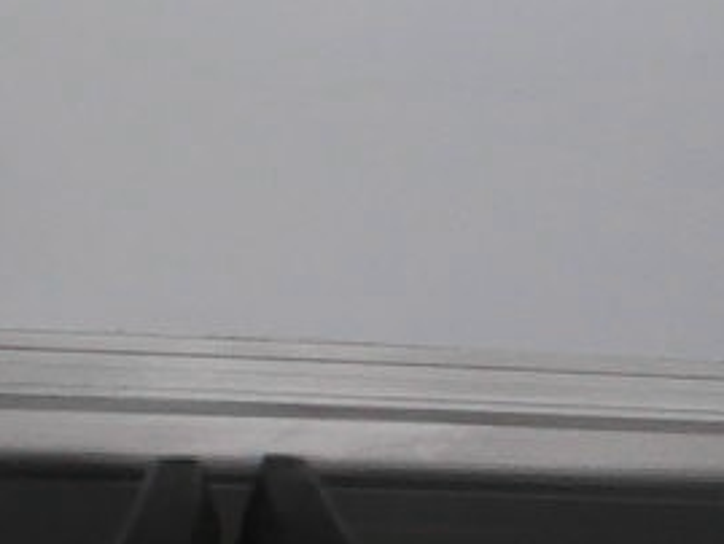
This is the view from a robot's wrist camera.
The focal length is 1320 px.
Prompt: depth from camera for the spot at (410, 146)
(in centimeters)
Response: ~19.9 cm

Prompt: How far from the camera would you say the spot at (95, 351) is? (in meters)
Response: ~0.189 m

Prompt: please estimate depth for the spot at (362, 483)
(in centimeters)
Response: ~18.6 cm

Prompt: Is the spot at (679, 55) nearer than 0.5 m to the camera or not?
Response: yes

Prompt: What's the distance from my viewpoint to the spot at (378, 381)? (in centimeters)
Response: ~19.5 cm

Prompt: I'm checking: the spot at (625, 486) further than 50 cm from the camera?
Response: no

